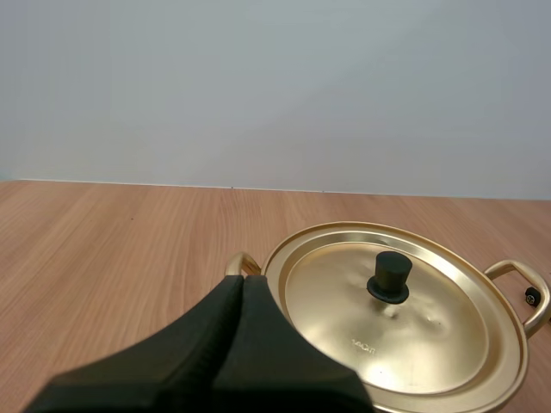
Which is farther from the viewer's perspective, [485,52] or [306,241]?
[485,52]

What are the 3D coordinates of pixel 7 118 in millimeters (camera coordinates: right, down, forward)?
(-355, -113, 429)

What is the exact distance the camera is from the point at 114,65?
408 millimetres

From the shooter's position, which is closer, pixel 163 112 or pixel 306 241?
pixel 306 241

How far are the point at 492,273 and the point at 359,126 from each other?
278 mm

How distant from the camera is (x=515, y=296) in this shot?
0.342m

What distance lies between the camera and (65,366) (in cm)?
23.4

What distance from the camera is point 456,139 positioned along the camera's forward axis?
49.0 cm

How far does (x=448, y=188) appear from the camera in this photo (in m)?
0.530

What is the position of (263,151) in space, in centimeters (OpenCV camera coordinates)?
(-2.5, -7.8, 47.9)

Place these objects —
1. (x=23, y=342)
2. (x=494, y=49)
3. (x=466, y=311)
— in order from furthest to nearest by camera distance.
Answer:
1. (x=494, y=49)
2. (x=23, y=342)
3. (x=466, y=311)

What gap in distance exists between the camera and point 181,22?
390 millimetres

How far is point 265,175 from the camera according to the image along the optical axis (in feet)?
1.634

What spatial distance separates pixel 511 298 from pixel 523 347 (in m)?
0.173

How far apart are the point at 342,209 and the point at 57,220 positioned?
14.08 inches

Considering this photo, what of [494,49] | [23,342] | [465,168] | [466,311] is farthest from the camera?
[465,168]

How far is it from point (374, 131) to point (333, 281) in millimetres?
305

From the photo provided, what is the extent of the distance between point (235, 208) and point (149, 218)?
0.108 metres

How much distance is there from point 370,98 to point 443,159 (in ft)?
0.510

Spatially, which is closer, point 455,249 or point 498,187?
point 455,249

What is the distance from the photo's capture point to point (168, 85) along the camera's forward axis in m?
0.424

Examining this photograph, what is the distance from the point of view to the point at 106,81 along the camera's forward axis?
0.417m

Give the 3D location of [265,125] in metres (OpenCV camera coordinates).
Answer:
(-0.022, -0.111, 0.460)
